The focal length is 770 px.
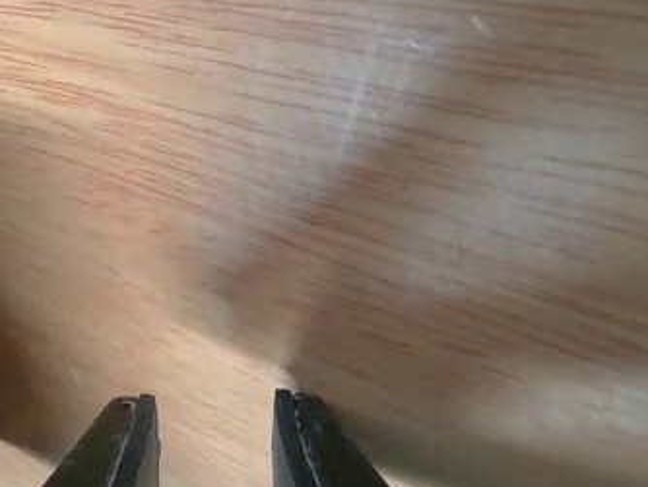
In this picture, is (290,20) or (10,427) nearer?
(290,20)

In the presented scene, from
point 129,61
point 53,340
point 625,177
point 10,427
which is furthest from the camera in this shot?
point 10,427

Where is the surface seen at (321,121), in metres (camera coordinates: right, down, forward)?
(0.000, -0.011, 0.066)

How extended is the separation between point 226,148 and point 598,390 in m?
0.039

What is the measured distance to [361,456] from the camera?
79 mm

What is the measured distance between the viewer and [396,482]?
9.7 cm

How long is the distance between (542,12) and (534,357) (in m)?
0.032

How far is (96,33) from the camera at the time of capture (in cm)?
7.5

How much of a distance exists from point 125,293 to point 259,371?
0.92 inches

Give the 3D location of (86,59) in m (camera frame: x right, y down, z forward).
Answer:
(-0.026, -0.020, 0.079)

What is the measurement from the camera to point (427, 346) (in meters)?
0.078

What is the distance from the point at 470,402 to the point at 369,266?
0.056ft

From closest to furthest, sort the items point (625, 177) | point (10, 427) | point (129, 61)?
point (625, 177), point (129, 61), point (10, 427)

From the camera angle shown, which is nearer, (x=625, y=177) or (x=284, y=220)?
(x=625, y=177)

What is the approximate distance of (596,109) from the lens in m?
0.052

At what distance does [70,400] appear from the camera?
0.492ft

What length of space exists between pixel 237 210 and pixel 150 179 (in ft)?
0.042

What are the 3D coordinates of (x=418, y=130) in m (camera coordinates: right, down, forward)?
(0.007, -0.009, 0.061)

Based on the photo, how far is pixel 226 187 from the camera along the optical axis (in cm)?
7.9

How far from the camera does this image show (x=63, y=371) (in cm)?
14.2

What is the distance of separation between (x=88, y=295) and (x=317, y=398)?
0.138 ft

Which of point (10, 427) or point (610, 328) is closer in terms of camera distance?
point (610, 328)

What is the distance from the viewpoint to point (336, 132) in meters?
0.066
